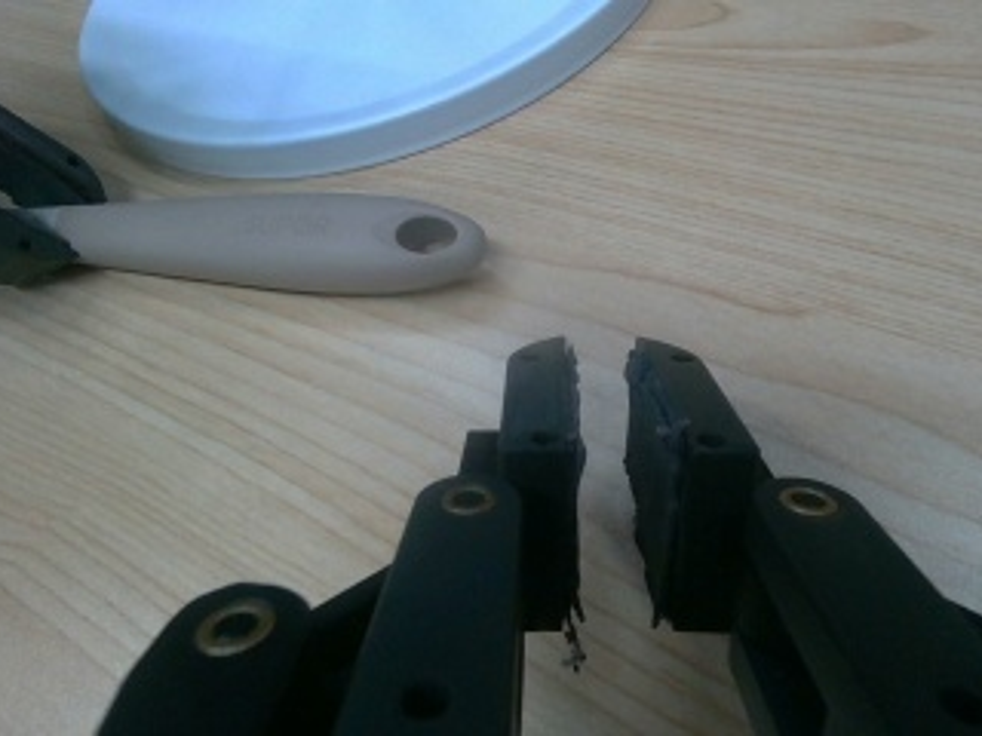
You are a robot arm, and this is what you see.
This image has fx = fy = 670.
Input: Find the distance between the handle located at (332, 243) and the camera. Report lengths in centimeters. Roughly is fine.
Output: 15
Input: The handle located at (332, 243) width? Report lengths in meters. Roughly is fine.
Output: 0.02
